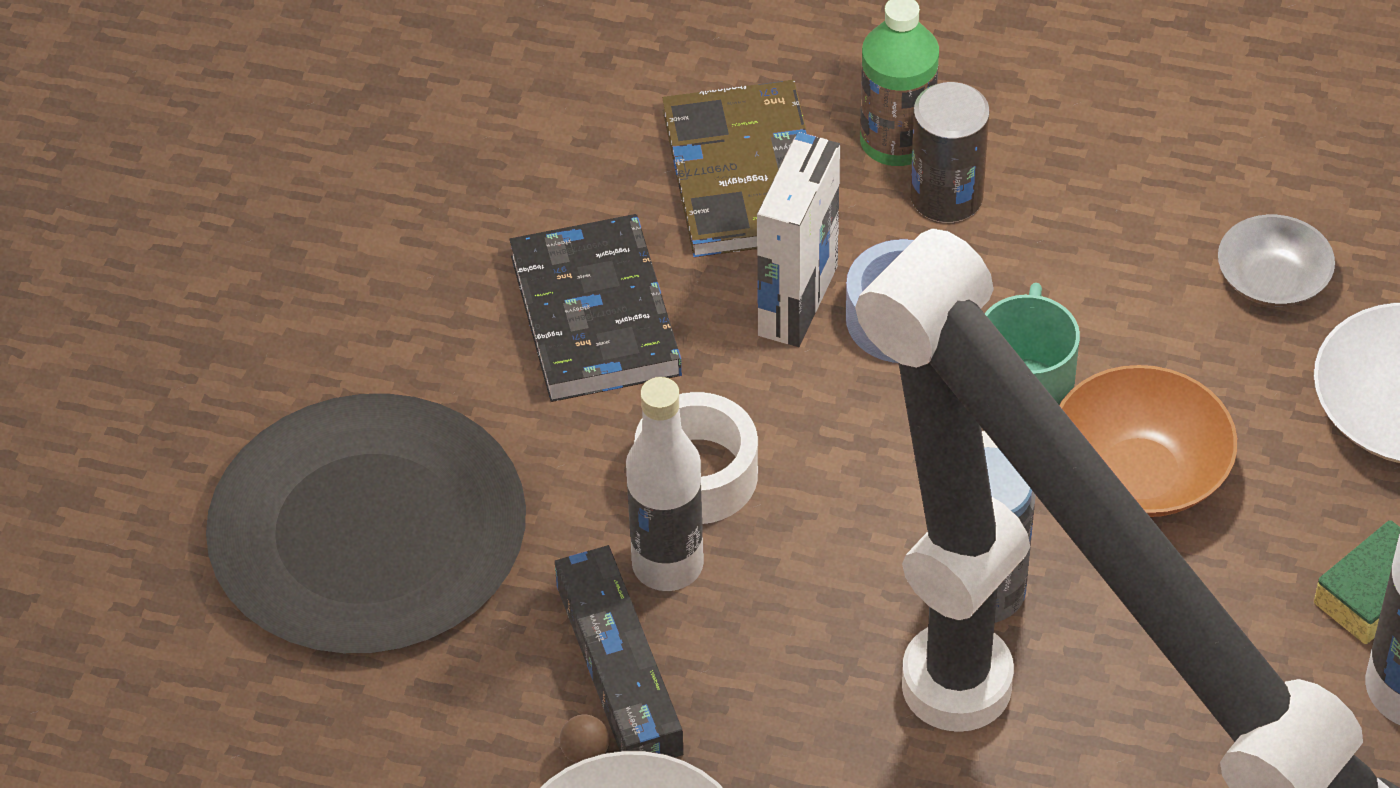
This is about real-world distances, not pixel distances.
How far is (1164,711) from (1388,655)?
0.19 meters

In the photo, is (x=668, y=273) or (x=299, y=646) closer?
(x=299, y=646)

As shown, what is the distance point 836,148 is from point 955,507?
475 millimetres

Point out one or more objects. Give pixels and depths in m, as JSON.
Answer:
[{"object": "bottle", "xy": [664, 494], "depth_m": 2.782}]

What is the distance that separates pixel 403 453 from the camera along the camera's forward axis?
297.5 cm

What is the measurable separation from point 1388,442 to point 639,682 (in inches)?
27.03

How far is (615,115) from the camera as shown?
3217 mm

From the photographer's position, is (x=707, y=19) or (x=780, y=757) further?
(x=707, y=19)

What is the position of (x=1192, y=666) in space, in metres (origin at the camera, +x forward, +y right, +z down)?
(2.387, 0.338, 0.187)

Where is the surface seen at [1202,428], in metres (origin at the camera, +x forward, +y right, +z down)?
(2.955, 0.427, 0.029)

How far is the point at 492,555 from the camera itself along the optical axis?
114.14 inches

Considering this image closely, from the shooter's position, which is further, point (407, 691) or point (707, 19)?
point (707, 19)

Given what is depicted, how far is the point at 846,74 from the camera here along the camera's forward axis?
10.641 ft

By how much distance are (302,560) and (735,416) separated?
1.258 ft

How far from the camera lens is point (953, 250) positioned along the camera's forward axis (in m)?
2.46

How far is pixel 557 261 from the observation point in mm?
3078

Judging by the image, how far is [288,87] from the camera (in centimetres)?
324.7

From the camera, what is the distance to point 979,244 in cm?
311.3
